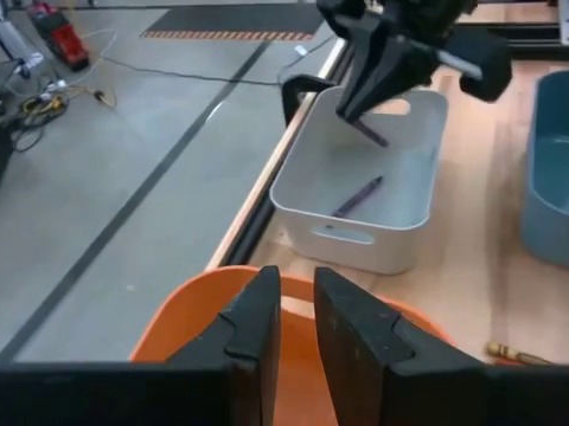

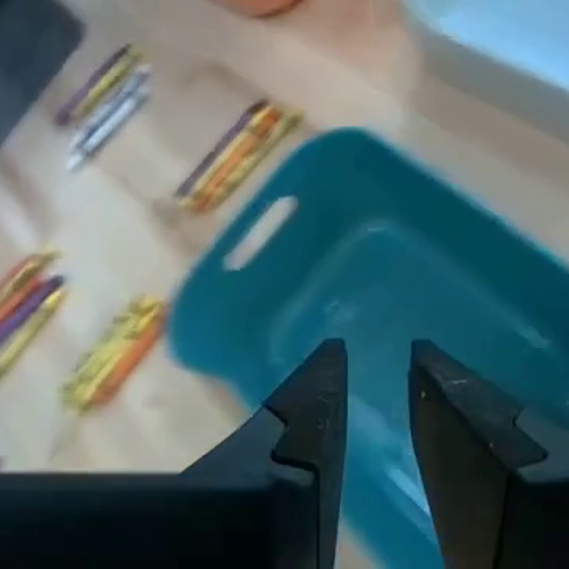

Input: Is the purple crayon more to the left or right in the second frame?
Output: Left.
